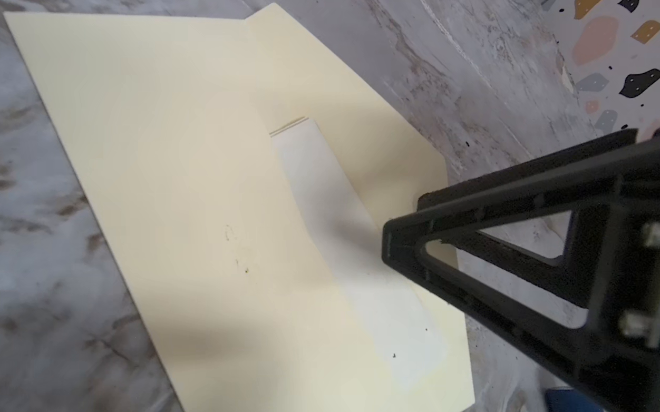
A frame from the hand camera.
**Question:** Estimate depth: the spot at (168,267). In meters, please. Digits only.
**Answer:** 0.118

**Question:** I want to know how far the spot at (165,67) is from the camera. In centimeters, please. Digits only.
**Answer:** 15.2

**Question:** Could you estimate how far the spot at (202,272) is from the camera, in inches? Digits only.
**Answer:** 4.9

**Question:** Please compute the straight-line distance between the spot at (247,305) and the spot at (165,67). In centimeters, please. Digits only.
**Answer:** 10.3

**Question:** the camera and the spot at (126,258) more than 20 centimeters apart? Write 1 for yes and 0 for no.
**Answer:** 0

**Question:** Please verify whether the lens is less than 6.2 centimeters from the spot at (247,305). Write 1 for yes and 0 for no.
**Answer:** 0

